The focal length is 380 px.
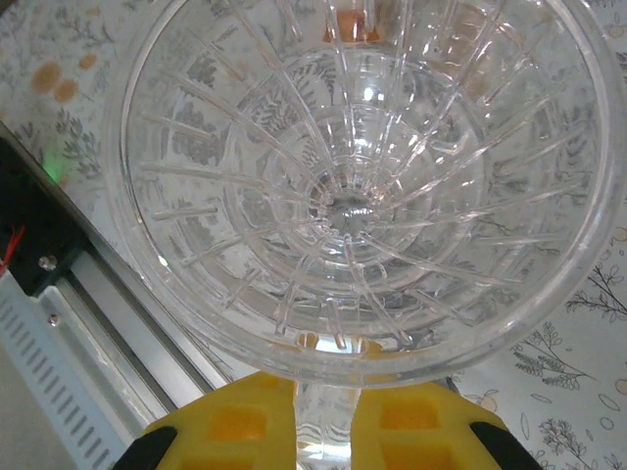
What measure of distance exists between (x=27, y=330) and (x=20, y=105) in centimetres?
25.2

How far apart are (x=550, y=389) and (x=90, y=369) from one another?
13.03 inches

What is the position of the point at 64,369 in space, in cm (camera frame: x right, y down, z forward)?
(-20.9, 11.2, 31.3)

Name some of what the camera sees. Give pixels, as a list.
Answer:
- clear ribbed funnel-shaped dripper [353, 186]

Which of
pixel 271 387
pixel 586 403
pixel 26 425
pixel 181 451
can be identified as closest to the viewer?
pixel 181 451

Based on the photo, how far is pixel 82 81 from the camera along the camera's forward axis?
39.9cm

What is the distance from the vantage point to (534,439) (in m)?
0.218

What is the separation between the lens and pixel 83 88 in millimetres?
395

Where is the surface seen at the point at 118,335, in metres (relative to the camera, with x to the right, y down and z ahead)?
(-0.161, 0.082, 0.308)

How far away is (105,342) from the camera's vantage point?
30.9cm

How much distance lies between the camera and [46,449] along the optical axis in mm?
299

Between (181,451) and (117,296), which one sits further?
(117,296)

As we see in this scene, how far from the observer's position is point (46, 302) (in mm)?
335

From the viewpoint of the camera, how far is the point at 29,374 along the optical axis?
12.61 inches

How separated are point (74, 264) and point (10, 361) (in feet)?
0.322

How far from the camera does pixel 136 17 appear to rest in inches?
15.93

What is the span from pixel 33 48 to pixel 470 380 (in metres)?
0.556

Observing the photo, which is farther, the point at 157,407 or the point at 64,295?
the point at 64,295
